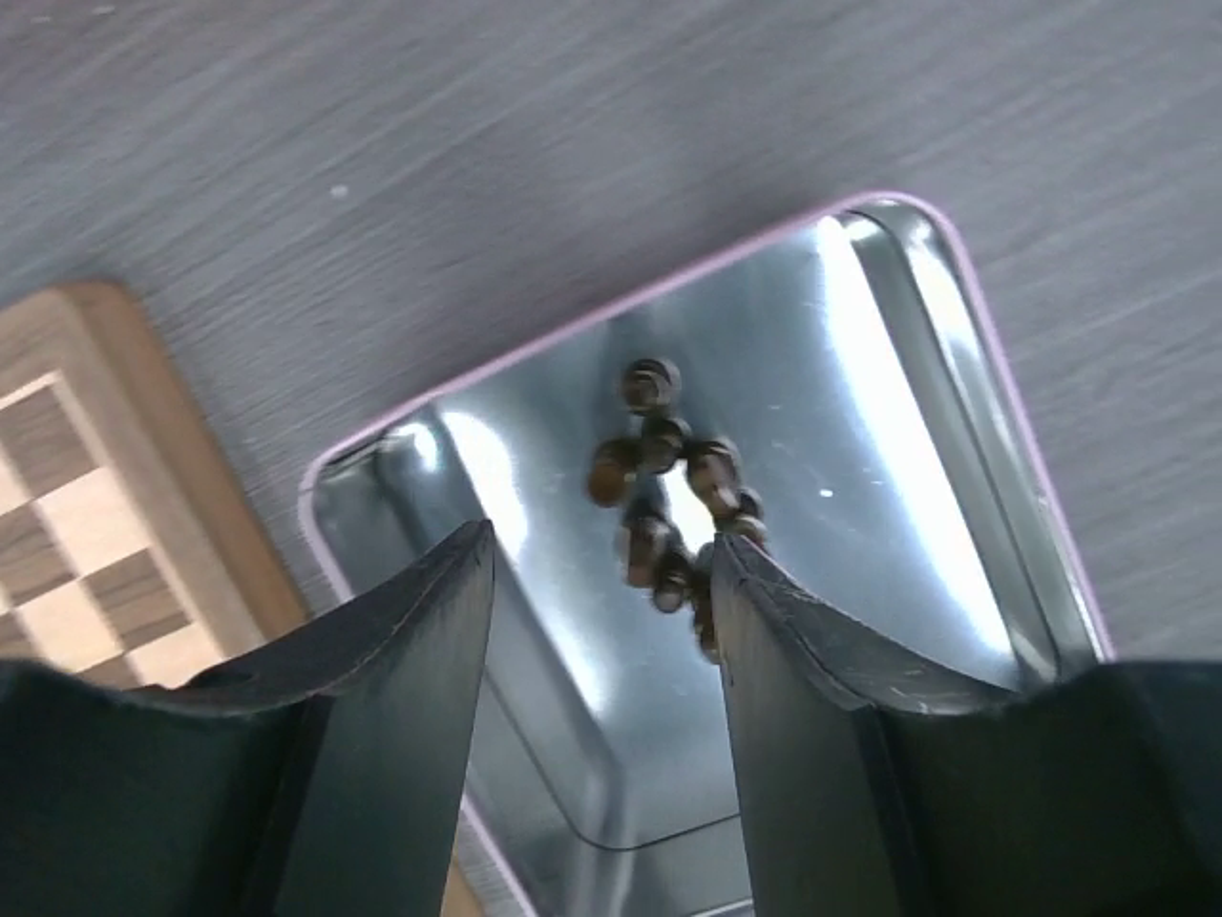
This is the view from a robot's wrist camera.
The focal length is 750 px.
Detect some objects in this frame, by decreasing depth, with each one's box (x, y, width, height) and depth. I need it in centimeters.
1. wooden chess board: [0, 285, 306, 403], 24.7 cm
2. silver metal tray: [302, 195, 805, 722], 23.0 cm

